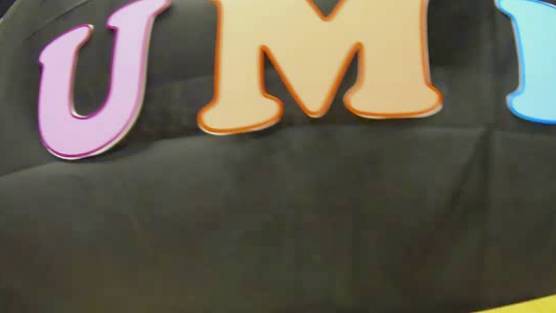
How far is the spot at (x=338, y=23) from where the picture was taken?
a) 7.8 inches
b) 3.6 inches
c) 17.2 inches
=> c
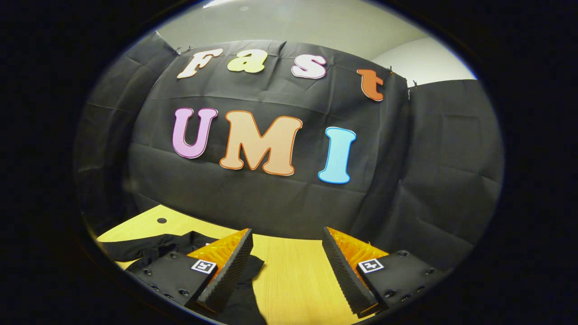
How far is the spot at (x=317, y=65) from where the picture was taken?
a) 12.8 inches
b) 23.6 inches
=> b
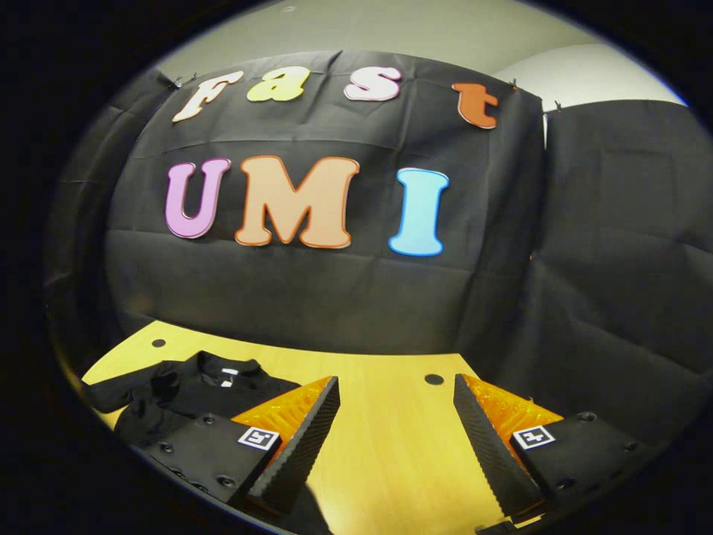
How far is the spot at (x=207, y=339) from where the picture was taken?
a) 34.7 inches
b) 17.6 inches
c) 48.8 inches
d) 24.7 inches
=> d
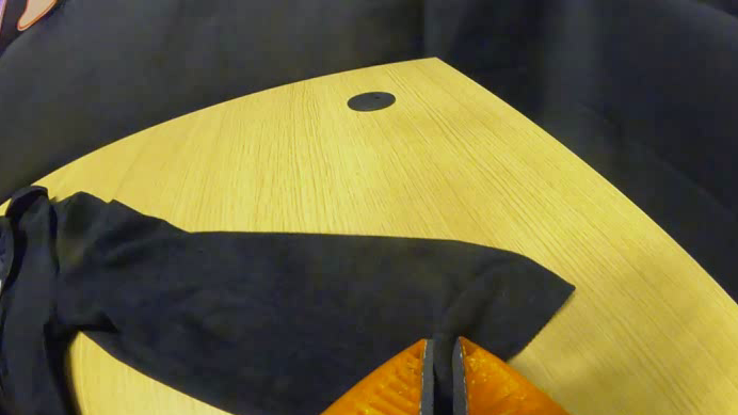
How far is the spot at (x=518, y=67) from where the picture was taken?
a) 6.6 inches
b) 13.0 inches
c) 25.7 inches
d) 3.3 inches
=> c
